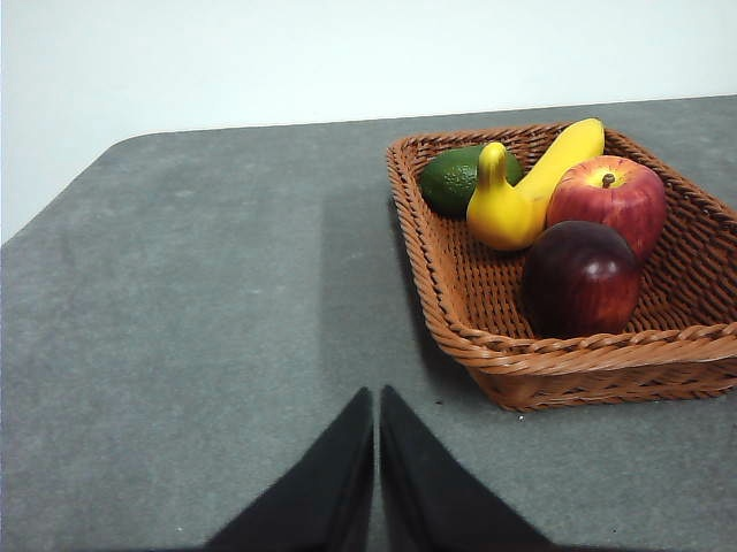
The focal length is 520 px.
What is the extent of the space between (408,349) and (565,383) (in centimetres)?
9.8

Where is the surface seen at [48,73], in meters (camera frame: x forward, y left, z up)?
(0.634, 0.397, 0.247)

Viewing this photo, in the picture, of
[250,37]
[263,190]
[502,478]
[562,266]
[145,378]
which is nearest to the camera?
[502,478]

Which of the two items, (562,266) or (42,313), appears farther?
(42,313)

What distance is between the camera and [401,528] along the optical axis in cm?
9.2

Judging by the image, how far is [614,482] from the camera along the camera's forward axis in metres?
0.23

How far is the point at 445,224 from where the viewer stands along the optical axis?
421 mm

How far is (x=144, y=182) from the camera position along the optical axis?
1.811ft

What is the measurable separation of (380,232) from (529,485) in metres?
0.25

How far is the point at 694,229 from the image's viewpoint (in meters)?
0.32

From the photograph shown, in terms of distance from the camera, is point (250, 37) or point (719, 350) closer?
point (719, 350)

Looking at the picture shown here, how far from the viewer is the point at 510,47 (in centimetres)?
66.5

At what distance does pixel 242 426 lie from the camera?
26.8 cm

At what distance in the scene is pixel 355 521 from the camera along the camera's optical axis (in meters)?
0.09

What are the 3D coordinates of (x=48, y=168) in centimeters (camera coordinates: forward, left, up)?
(69.7, 43.5, 14.4)

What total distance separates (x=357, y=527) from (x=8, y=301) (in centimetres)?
37.8

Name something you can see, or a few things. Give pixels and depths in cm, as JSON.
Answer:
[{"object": "yellow banana", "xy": [523, 190], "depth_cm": 36.2}, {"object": "red apple", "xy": [607, 201], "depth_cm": 31.1}, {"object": "green avocado", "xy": [455, 177], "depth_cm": 40.6}, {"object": "plum", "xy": [582, 281], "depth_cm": 26.3}]

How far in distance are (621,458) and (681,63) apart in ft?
2.13
